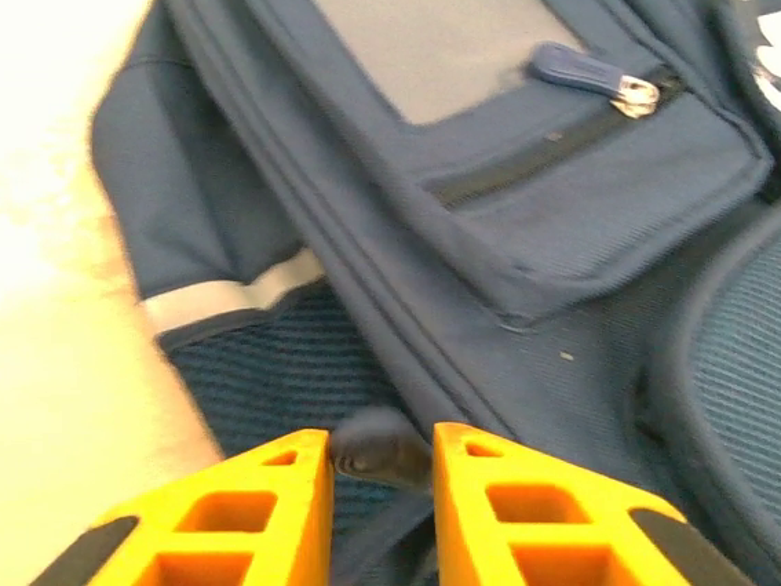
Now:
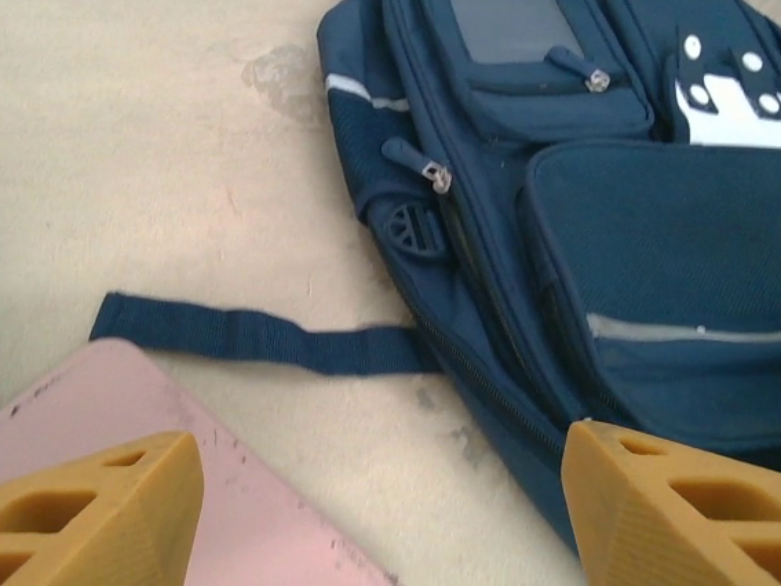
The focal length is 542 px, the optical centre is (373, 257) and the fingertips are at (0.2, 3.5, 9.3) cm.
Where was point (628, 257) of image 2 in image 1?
out of view
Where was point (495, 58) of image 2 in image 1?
[445, 105]
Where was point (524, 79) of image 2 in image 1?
[515, 135]
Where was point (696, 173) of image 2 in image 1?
out of view
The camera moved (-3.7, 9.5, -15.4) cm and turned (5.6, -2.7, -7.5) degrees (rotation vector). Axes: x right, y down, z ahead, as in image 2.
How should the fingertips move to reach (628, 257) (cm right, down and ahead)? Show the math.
Match in image 1: out of view, so can't triangulate
Depth ~ 24.2 cm
Right of the camera = (x - centre x) * depth / focal length = (628 - 373) * 24.2 / 542 = 11.4 cm
Down from the camera = (y - centre y) * depth / focal length = (257 - 257) * 24.2 / 542 = 0.0 cm
Offset = (right, down, depth) - fingertips = (11.4, 0.0, 24.2) - (0.2, 3.5, 9.3) = (11.2, -3.5, 14.9) cm
Would closing now pinch that exact spot? no
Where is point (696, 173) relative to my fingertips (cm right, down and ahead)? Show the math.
Match in image 1: out of view, so can't triangulate
Depth ~ 28.0 cm
Right of the camera ~ 16.9 cm
Down from the camera ~ -4.4 cm
Offset = (right, down, depth) - fingertips = (16.9, -4.4, 28.0) - (0.2, 3.5, 9.3) = (16.7, -7.9, 18.7) cm
Would closing now pinch that exact spot? no
